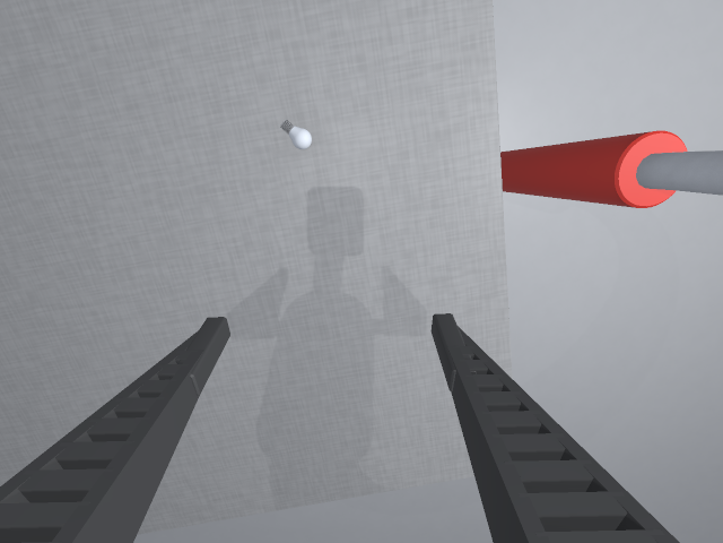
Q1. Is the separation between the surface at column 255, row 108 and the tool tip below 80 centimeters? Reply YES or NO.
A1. YES

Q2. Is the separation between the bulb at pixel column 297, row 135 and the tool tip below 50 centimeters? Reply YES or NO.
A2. YES

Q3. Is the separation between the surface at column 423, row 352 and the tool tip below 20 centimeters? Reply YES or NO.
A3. NO

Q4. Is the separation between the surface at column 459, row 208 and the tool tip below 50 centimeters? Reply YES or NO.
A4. YES

